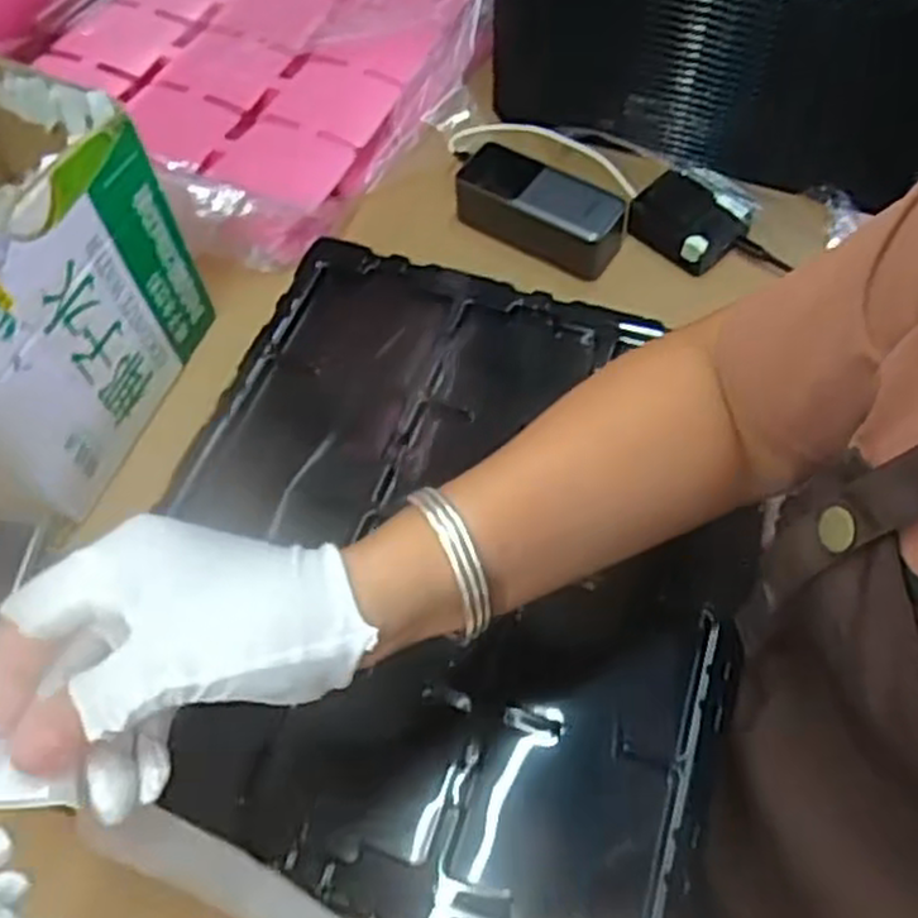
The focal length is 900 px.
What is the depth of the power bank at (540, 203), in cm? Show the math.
Endpoints: (457, 171), (620, 247)
Physical size ≈ 14.4 cm
Size in pixels = √((620 - 457)² + (247 - 171)²) = 180 px
Depth = focal length · physical size / size in pixels = 900 · 14.4 / 180 = 72.0 cm
